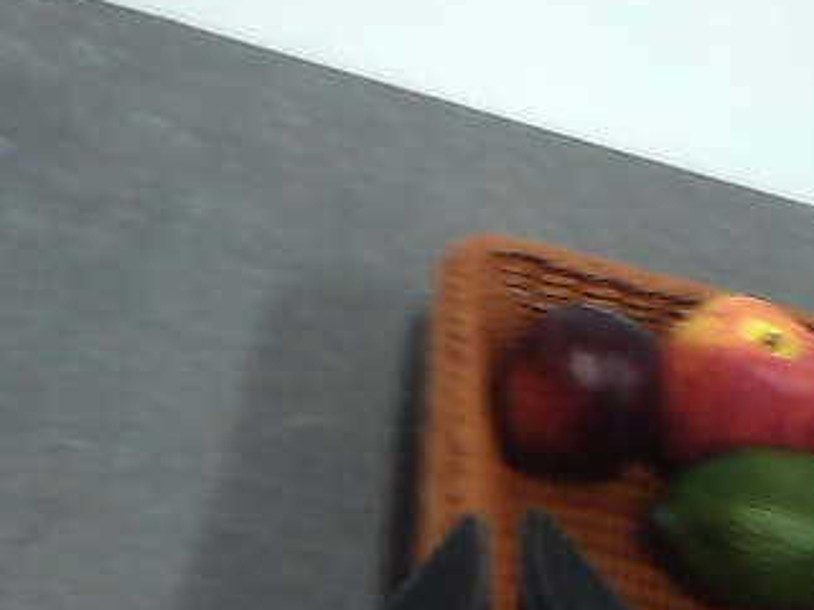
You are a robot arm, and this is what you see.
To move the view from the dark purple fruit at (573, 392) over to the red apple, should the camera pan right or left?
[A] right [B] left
[A] right
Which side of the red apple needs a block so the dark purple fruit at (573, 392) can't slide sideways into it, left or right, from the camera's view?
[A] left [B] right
[A] left
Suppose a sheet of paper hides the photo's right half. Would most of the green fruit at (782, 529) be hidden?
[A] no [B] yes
[B] yes
